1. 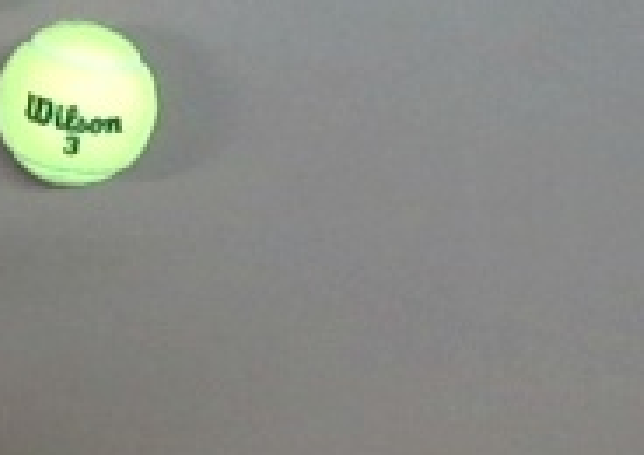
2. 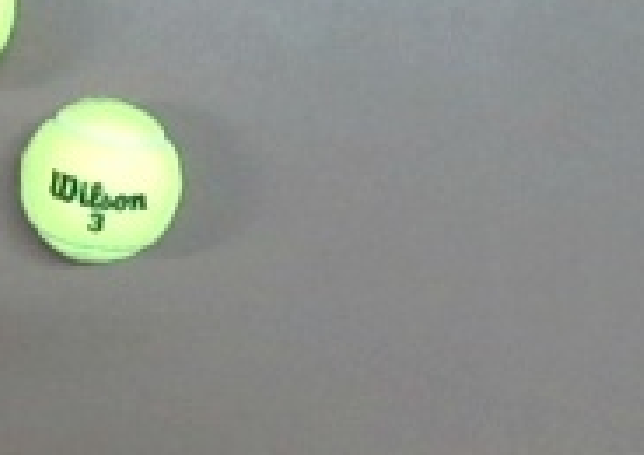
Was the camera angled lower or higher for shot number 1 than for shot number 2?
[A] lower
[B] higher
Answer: [A] lower
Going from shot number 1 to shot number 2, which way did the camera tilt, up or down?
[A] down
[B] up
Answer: [B] up
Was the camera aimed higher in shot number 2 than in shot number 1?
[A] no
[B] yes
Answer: [B] yes
